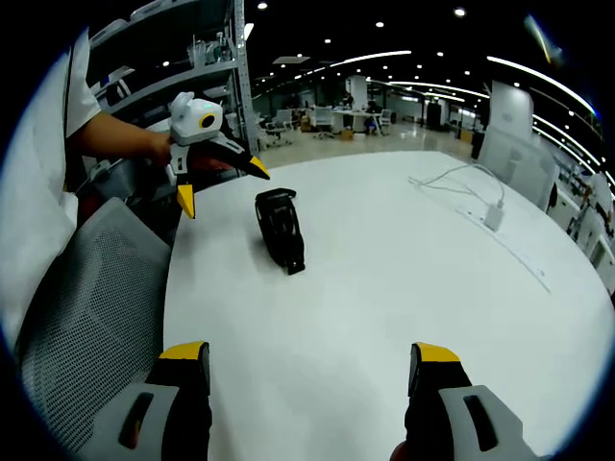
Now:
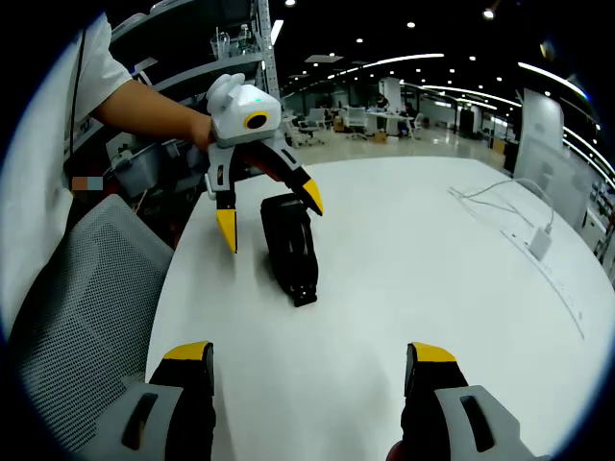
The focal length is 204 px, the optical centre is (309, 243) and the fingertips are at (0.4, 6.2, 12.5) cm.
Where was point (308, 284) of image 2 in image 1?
[297, 256]
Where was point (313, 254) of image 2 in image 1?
[299, 234]
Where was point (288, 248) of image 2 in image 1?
[282, 228]
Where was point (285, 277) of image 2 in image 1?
[280, 251]
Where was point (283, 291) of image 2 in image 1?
[278, 264]
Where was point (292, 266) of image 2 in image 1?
[284, 243]
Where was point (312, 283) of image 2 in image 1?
[300, 255]
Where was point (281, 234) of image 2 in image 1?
[273, 219]
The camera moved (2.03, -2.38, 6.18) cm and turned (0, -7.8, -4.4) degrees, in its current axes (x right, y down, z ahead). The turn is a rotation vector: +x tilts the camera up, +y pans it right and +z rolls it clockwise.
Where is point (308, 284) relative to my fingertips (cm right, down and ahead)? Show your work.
In image 1: (297, 256)
Lens distortion: small
Without the rotation = (297, 256) rotated by (0, 7.8, 4.4) degrees = (324, 256)
Parallax in y = 256 - 284 = -28 px
Pixels from centre = 256 - 243 = 13 px
Depth = (focal length * move down - pixels from centre * move ahead) / parallax = (204 * (-2.38) - 13 * 6.18) / (-28) = (-485.52 - 80.34) / (-28) = -565.86 / (-28) = 20.2 cm
Right of the camera = (x - centre x) * depth / focal length = (308 - 309) * 20.2 / 204 = -0.1 cm
Down from the camera = (y - centre y) * depth / focal length = (284 - 243) * 20.2 / 204 = 4.1 cm
From the fingertips = (right, down, depth) - fingertips = (-0.1, 4.1, 20.2) - (0.4, 6.2, 12.5) = (-0.5, -2.1, 7.7) cm
Would the fingertips close on that exact spot? no
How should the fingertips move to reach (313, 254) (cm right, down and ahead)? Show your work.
In image 1: (299, 234)
Lens distortion: small
Without the rotation = (299, 234) rotated by (0, 7.8, 4.4) degrees = (328, 234)
Parallax in y = 234 - 254 = -20 px
Pixels from centre = 234 - 243 = -9 px
Depth = (focal length * move down - pixels from centre * move ahead) / parallax = (204 * (-2.38) - (-9) * 6.18) / (-20) = (-485.52 - (-55.62)) / (-20) = -429.9 / (-20) = 21.5 cm
Right of the camera = (x - centre x) * depth / focal length = (313 - 309) * 21.5 / 204 = 0.4 cm
Down from the camera = (y - centre y) * depth / focal length = (254 - 243) * 21.5 / 204 = 1.2 cm
From the fingertips = (right, down, depth) - fingertips = (0.4, 1.2, 21.5) - (0.4, 6.2, 12.5) = (0.0, -5.0, 9.0) cm
Would the fingertips close on that exact spot? no
